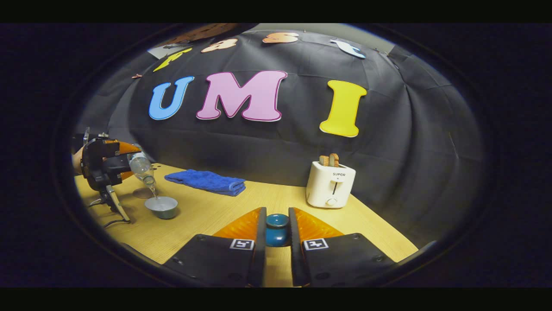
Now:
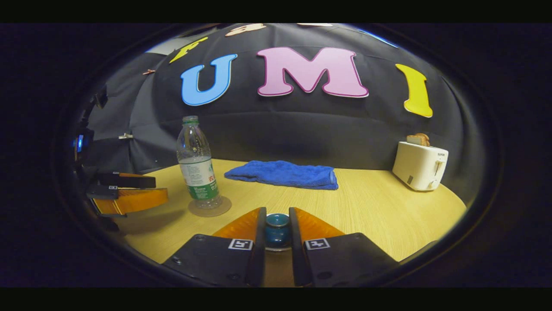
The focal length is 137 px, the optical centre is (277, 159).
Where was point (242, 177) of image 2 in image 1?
[174, 180]
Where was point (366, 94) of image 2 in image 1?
[278, 118]
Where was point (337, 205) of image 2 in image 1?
[224, 208]
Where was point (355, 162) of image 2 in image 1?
[269, 177]
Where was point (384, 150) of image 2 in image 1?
[298, 168]
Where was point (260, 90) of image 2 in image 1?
[198, 113]
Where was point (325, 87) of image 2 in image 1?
[243, 113]
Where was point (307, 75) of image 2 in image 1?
[233, 101]
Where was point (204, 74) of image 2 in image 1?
[167, 93]
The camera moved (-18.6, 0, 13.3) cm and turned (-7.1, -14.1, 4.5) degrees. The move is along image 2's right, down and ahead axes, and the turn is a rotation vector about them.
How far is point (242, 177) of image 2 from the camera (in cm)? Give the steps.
Same point in image 1: (174, 180)
Lens distortion: too large to triangulate
Depth by eye ≈ 42.4 cm
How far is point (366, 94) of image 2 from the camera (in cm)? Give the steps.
Same point in image 1: (278, 118)
Lens distortion: too large to triangulate
Depth by eye ≈ 35.2 cm
